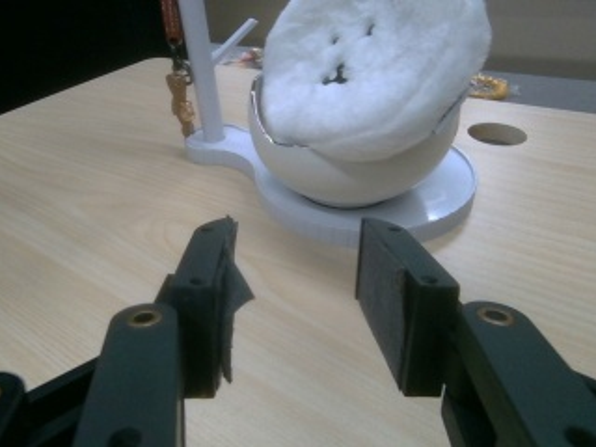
Operator: The spot at pixel (451, 38) is it farther from camera than the spot at pixel (550, 73)? Write 1 for yes and 0 for no.
Robot: 0
Operator: What's the 3D distance the spot at pixel (470, 66) to the spot at pixel (211, 131)? Reply in plain English.
Robot: ~241 millimetres
Operator: Distance from camera: which is greater, the spot at pixel (500, 62) or the spot at pixel (211, 131)? Reply in plain English.
Robot: The spot at pixel (500, 62) is further away.
Operator: Tell me the distance from the viewpoint to the spot at pixel (446, 123). Reply in plain English.
Robot: About 201 millimetres from the camera.
